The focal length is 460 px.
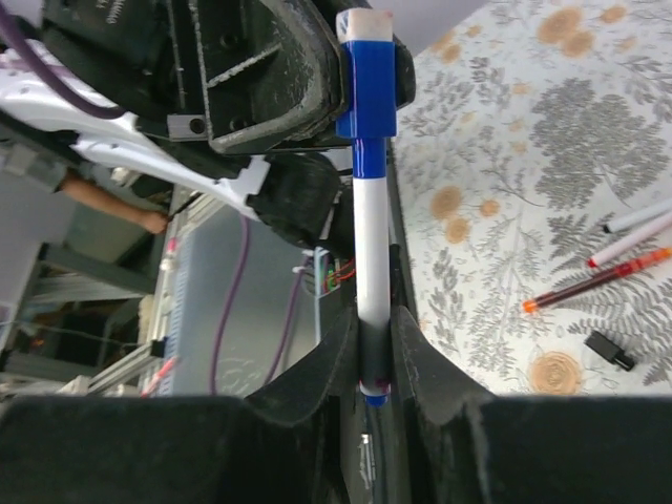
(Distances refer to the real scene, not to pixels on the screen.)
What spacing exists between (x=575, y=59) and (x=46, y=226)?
2.363 metres

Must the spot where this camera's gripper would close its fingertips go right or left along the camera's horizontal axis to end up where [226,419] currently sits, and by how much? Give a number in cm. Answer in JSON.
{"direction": "left", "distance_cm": 2.1}

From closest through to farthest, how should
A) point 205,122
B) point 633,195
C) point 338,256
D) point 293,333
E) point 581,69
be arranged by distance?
point 205,122
point 633,195
point 581,69
point 338,256
point 293,333

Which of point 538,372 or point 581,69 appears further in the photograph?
point 581,69

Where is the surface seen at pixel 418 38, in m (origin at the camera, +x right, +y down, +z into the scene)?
(0.120, -0.309, 0.650)

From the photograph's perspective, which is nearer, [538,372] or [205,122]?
[205,122]

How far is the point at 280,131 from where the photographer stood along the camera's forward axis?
0.458 ft

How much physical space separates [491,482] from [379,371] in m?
0.096

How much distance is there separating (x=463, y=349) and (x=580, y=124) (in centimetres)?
23.1

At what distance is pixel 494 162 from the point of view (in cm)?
45.1

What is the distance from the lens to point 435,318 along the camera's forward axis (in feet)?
1.414

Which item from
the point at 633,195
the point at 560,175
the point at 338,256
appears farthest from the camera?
the point at 338,256

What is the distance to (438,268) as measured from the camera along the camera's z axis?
0.451 metres

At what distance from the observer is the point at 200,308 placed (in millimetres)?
785

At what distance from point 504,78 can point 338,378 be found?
0.488 metres

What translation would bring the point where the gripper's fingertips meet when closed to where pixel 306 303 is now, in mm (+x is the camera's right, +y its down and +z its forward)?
(-50, 46, 431)

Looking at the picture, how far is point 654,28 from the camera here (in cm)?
37.7

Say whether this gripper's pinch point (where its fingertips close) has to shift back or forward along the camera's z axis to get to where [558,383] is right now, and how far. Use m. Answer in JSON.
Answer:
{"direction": "forward", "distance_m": 0.178}

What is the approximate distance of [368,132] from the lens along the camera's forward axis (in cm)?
10.8

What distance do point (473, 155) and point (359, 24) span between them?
0.397 meters

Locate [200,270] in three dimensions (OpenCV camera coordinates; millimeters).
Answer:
(-242, 33, 840)

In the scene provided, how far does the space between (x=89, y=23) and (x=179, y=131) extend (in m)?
0.102

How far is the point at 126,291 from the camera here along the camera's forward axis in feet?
7.930

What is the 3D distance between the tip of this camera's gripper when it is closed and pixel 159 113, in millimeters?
202

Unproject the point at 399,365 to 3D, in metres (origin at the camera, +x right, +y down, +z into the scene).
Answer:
(0.014, 0.025, 0.100)

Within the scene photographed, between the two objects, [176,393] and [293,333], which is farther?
[176,393]

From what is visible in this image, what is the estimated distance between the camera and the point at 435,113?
1.787 ft
